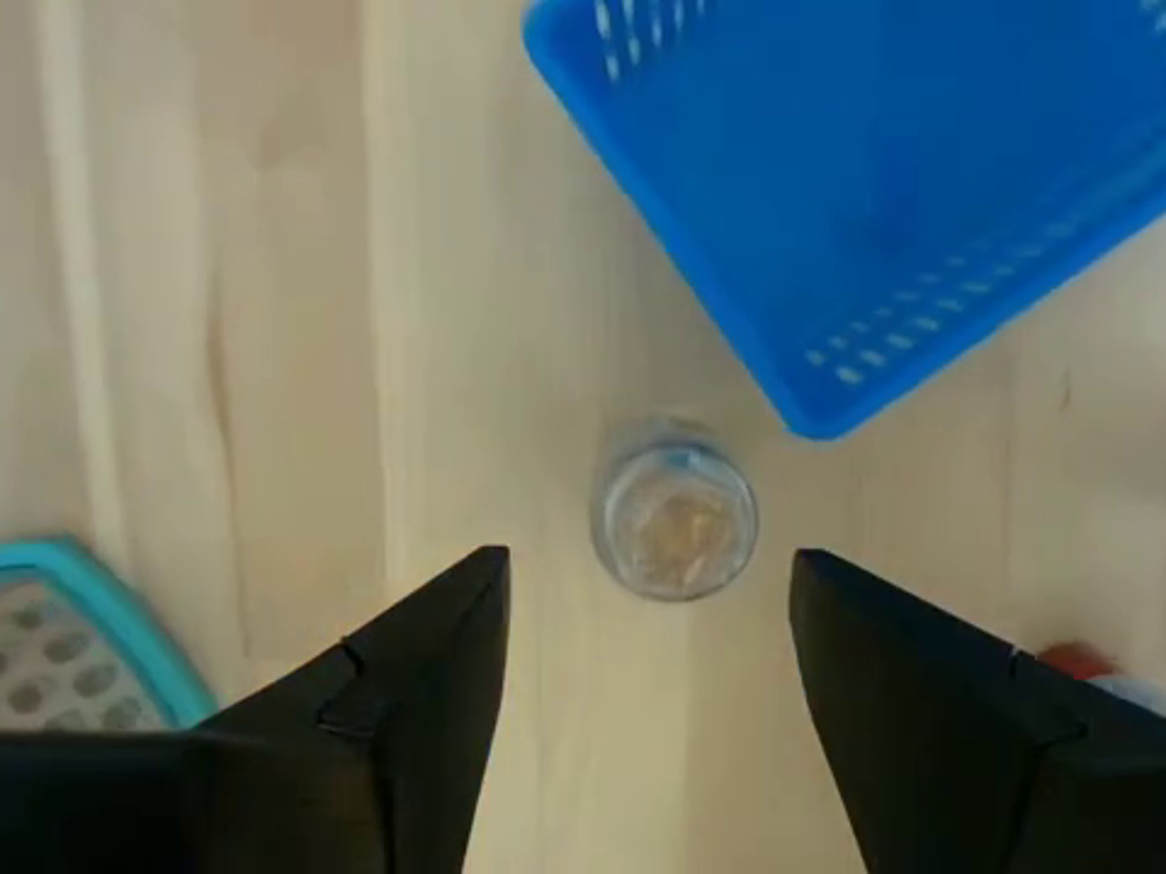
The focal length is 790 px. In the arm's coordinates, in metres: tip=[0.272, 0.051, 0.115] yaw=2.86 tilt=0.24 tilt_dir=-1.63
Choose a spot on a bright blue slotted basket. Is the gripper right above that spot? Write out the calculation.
Bright blue slotted basket: at (885, 159)
Where the gripper would land: (639, 495)
Offset right in the picture ≈ 0.069 m
Offset up in the picture ≈ 0.086 m
Picture right, in the arm's axes = (cos(yaw), sin(yaw)) = (cos(2.86), sin(2.86)) = (-0.961, 0.278)
Picture up, in the arm's axes = (-sin(yaw), cos(yaw)) = (-0.278, -0.961)
Move = offset right × picture right + offset up × picture up = 0.069 × (-0.961, 0.278) + 0.086 × (-0.278, -0.961) = (-0.090, -0.063) m
Goal = tip + move = (0.272, 0.051) + (-0.090, -0.063) = (0.182, -0.012) m
Length of the move = √((-0.090)² + (-0.063)²) = 0.110 m
Lined up (within 0.02 m)? 0.110 ≥ 0.02, so no
